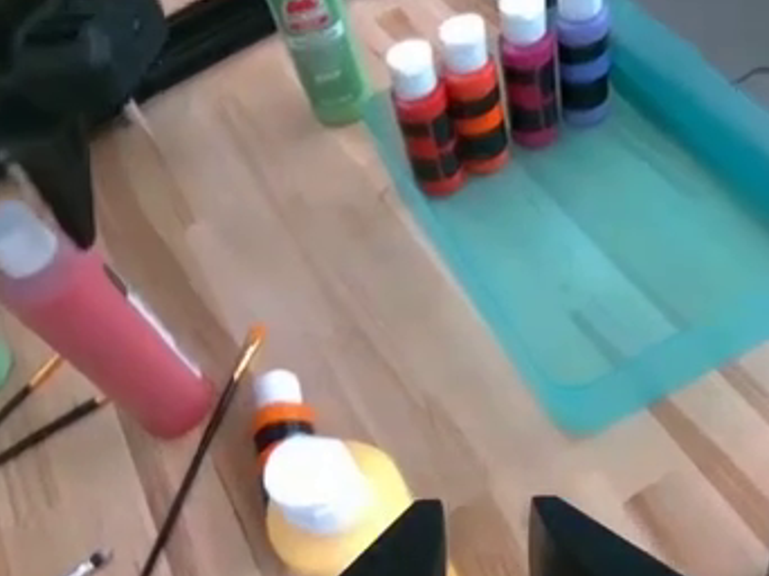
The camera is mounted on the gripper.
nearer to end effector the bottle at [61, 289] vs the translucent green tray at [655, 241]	the bottle
